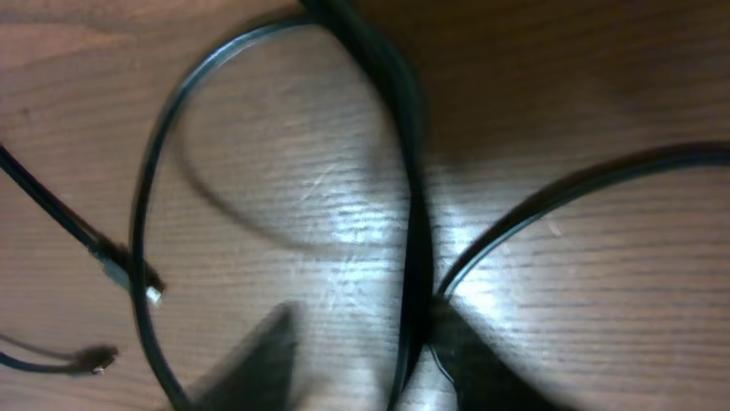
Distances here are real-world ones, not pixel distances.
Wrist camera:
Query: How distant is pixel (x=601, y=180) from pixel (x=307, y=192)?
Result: Roughly 0.09 metres in a straight line.
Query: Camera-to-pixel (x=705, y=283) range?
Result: 0.11 metres or so.
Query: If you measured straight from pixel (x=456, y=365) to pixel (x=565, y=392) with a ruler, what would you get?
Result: Straight line: 0.10 metres.
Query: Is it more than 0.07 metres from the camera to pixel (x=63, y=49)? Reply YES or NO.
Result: YES
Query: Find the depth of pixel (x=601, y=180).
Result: 0.11 metres, roughly.
